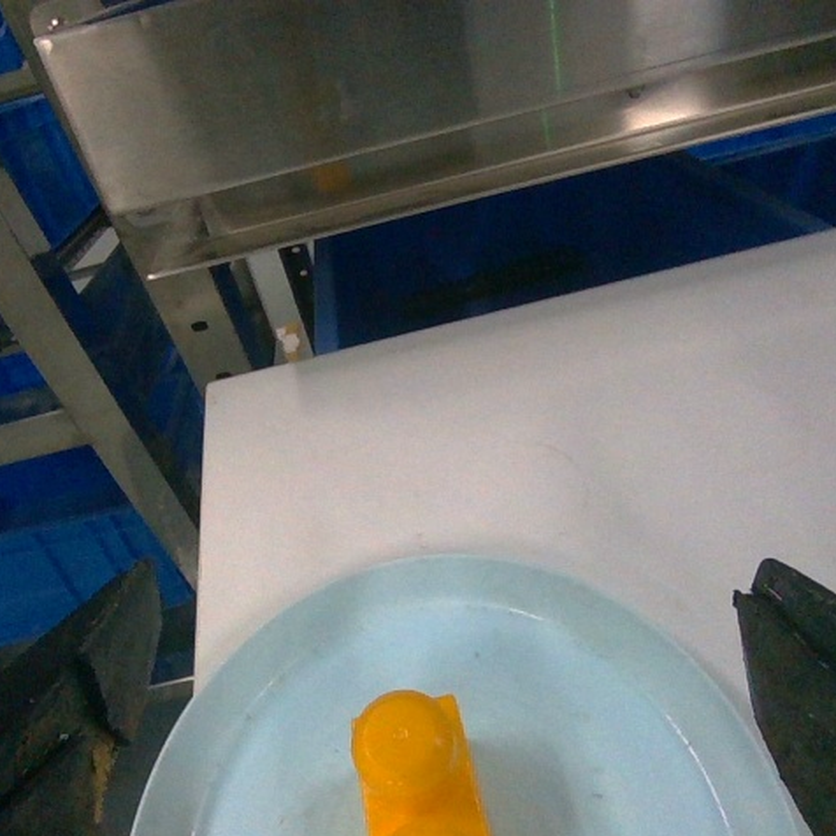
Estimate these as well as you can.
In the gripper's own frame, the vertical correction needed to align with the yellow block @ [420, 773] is 8.2 cm down.
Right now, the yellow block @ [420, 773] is 8.7 cm from the gripper tips.
